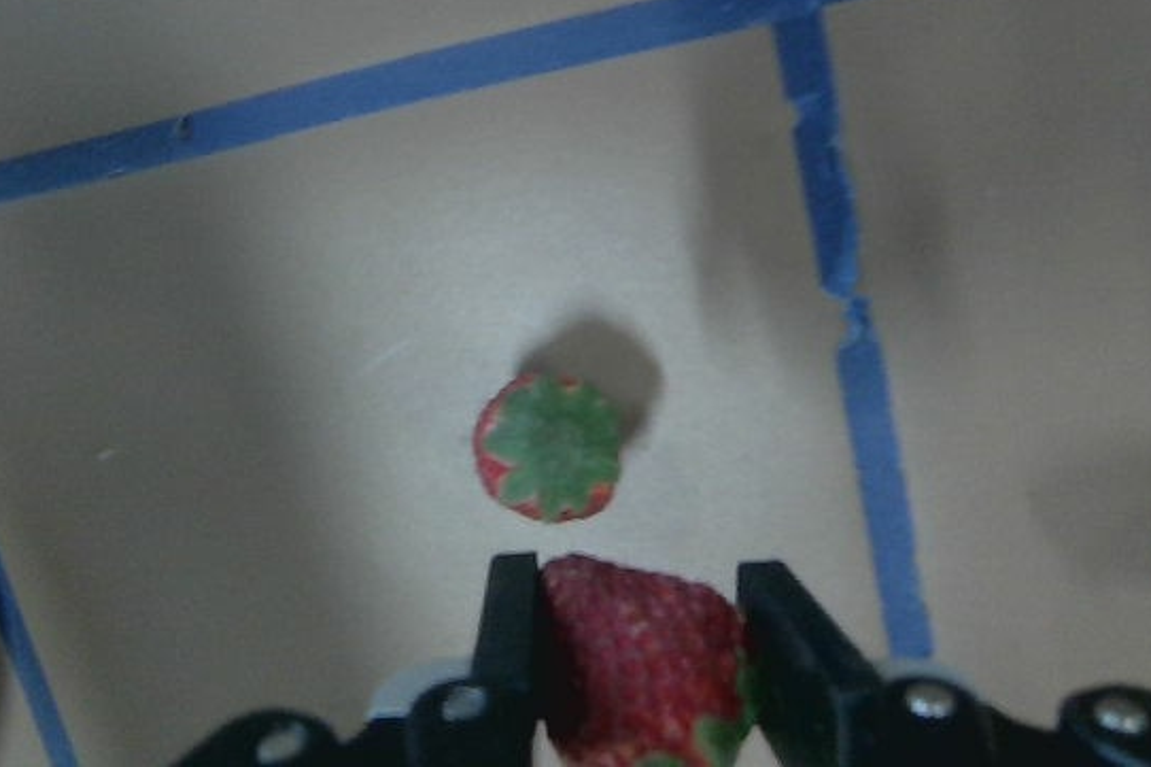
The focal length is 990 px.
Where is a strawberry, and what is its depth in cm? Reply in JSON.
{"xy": [648, 672], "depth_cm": 12.6}
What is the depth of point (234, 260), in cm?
23.0
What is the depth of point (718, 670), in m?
0.128
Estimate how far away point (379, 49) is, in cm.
21.1
